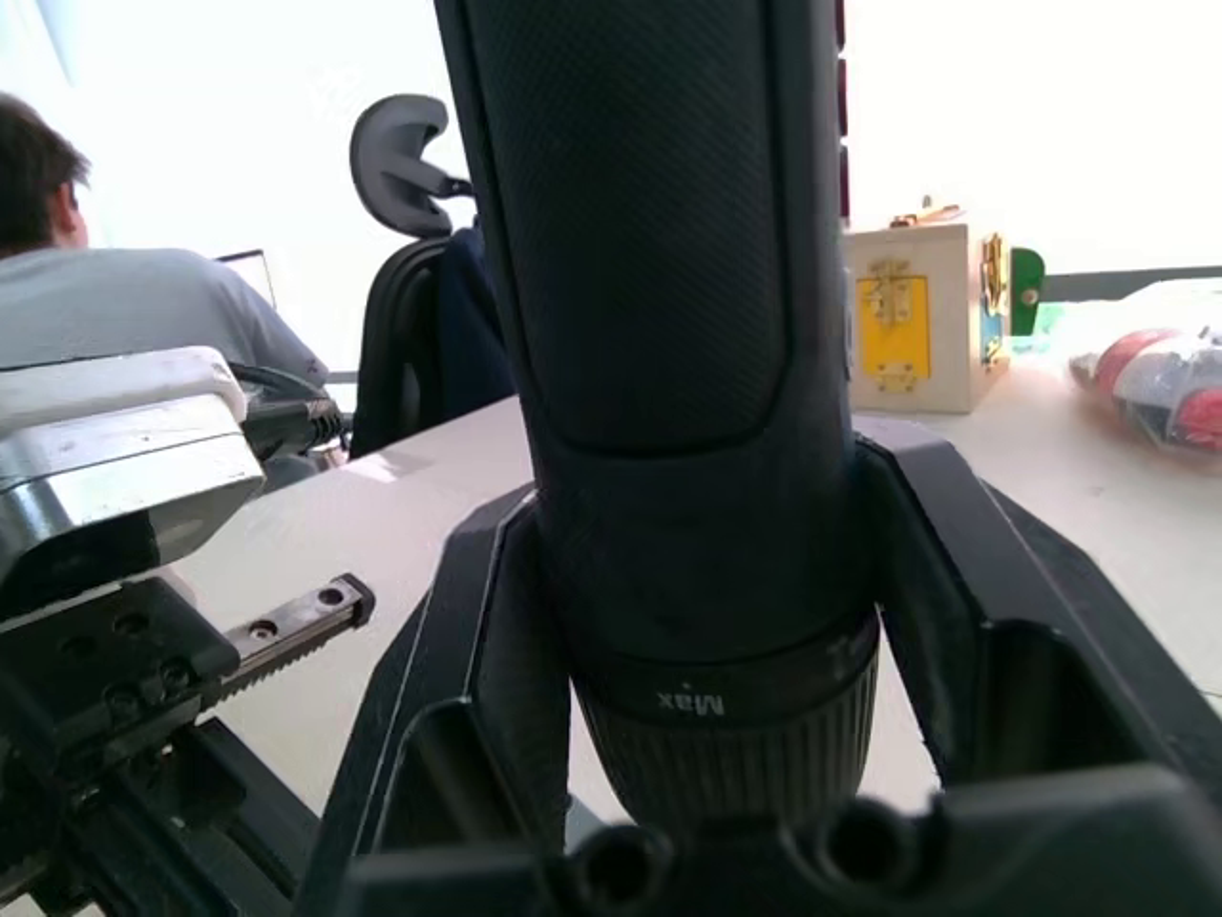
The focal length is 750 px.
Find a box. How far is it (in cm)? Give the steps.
Location: (927, 281)
Endpoints: (927, 224), (927, 411)
Size in the image = 411 − 224 = 187 px
Real size ≈ 12.7 cm
Depth = focal length × real size / size in the image = 750 × 12.7 / 187 = 50.9 cm
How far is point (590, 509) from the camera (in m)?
0.074
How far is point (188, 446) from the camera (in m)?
0.110
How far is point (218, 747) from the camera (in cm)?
13.8
